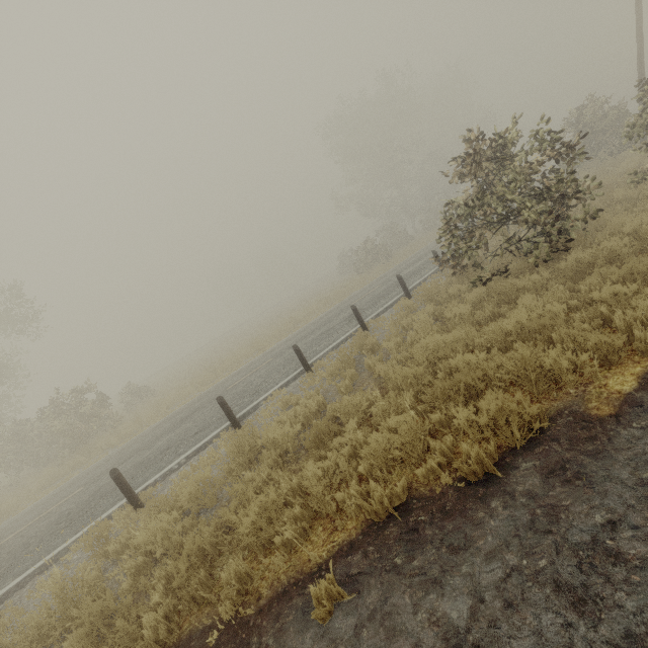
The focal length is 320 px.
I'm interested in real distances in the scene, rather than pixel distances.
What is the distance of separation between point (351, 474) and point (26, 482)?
21.5 meters

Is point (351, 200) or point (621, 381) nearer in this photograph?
point (621, 381)

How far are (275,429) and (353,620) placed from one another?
310 centimetres

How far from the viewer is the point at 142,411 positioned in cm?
1955

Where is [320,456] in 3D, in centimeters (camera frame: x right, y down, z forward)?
(-6, 217, 531)

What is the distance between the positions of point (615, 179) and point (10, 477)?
30558 mm

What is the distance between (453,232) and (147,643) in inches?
360

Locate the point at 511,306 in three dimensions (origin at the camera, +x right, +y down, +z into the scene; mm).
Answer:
(4006, -378, 6910)

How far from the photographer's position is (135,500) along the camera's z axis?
693 centimetres

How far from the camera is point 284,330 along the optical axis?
21.9 metres

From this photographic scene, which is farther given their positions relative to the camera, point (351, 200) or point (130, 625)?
point (351, 200)

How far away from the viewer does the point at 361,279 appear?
78.8 ft

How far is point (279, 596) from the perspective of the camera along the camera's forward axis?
3.54m

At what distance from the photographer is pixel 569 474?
10.5 feet

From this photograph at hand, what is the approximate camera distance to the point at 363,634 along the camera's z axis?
9.27 feet

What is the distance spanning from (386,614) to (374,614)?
120mm

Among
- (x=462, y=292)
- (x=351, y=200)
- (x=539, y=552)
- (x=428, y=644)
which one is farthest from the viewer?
(x=351, y=200)

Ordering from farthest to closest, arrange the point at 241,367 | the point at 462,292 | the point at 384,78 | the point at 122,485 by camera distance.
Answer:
the point at 384,78 > the point at 241,367 > the point at 462,292 > the point at 122,485

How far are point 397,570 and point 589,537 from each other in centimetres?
169

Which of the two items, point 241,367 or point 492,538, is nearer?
point 492,538

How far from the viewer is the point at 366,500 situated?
4152 millimetres

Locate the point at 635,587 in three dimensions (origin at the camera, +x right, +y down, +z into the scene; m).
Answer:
(2.18, 1.84, 2.26)
